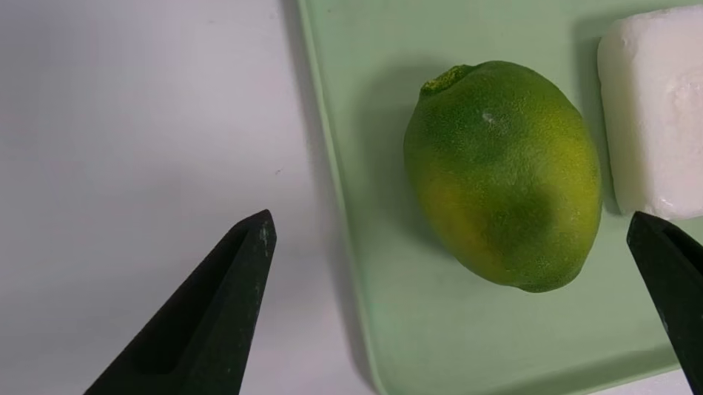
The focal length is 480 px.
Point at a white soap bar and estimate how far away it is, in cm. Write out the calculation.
Pixel: (675, 52)
Opposite edges: (669, 9), (695, 216)
Span in pixels = √((695 - 669)² + (216 - 9)²) = 209 px
True span ≈ 8.4 cm
Distance = focal length × true span / span in pixels = 480 × 8.4 / 209 = 19.3 cm
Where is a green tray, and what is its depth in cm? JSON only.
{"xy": [488, 350], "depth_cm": 21.2}
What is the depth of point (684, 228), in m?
0.23
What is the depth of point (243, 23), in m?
0.19
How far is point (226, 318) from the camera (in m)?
0.09
